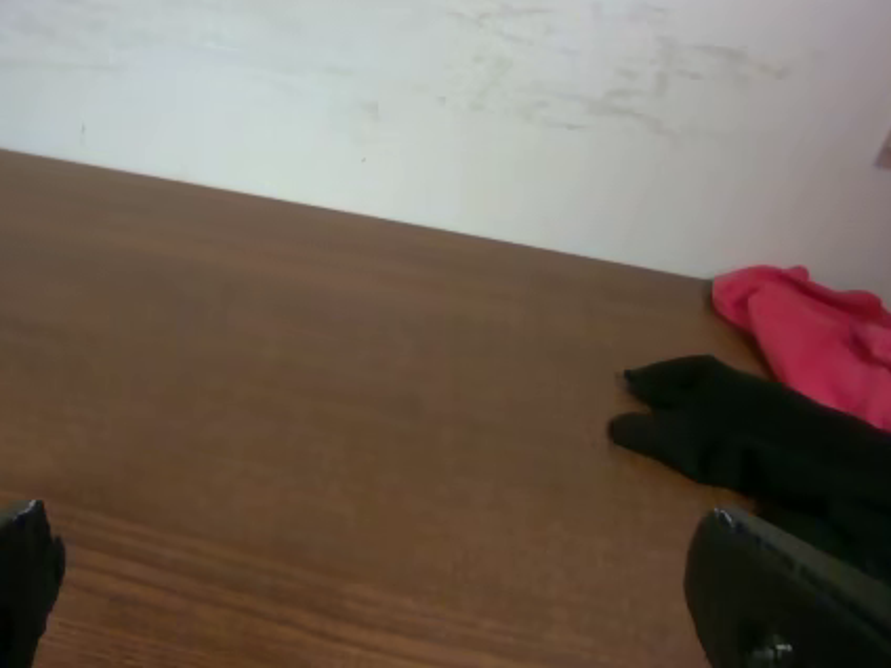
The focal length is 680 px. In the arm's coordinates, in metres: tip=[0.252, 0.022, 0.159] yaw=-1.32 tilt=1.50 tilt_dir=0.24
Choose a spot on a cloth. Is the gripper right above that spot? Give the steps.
Cloth: pixel (862, 492)
Where the gripper would land: below the picture
Offset right in the picture: about 0.267 m
Offset up in the picture: about 0.184 m
Picture right, in the arm's axes = (cos(yaw), sin(yaw)) = (cos(-1.32), sin(-1.32)) = (0.248, -0.969)
Picture up, in the arm's axes = (-sin(yaw), cos(yaw)) = (0.969, 0.248)
Move = offset right * picture right + offset up * picture up = 0.267 * (0.248, -0.969) + 0.184 * (0.969, 0.248) = (0.245, -0.213) m
New position = tip + move = (0.252, 0.022) + (0.245, -0.213) = (0.497, -0.191) m
Distance to move = sqrt(0.245^2 + (-0.213)^2) = 0.325 m
Lined up (within 0.02 m)? 0.325 >= 0.02, so no
